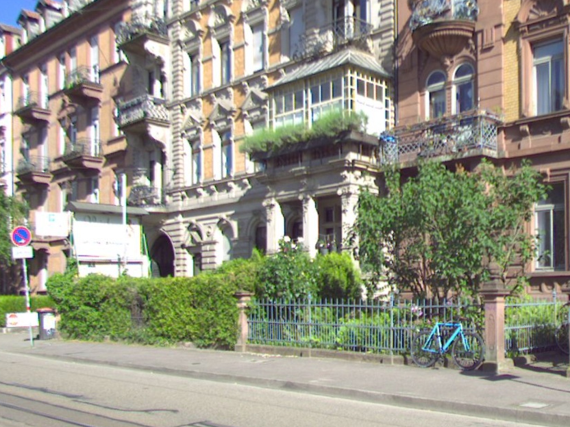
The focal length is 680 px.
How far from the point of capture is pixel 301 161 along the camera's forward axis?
22056 mm

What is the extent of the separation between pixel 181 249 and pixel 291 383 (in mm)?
19667

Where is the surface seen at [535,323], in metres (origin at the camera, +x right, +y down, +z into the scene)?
(4.89, 2.06, 12.75)

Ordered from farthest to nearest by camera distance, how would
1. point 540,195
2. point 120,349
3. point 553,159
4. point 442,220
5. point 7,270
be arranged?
point 7,270, point 120,349, point 553,159, point 442,220, point 540,195

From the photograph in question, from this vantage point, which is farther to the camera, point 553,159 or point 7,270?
point 7,270

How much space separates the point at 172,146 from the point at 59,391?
813 inches

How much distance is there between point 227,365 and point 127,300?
7.61m

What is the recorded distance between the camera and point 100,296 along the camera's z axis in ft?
73.6

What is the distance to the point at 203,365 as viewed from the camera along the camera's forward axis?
15124 mm

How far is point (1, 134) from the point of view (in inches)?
1835

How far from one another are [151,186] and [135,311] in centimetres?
1276

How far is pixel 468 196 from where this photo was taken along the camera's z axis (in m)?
12.7

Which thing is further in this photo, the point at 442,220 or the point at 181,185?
the point at 181,185

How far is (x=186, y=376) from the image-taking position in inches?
547

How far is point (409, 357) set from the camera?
12.9 metres

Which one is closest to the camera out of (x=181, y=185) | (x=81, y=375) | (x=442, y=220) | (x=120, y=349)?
(x=442, y=220)

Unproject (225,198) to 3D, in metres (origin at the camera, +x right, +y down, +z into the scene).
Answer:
(-2.28, -0.55, 28.33)

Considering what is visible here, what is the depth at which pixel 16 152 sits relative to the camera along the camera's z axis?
1787 inches

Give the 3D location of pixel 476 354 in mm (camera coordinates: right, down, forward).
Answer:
(3581, 2553, 12322)

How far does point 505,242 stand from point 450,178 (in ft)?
5.74

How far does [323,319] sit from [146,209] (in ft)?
53.2

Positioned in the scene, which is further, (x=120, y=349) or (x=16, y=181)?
(x=16, y=181)

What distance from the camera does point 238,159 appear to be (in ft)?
91.8
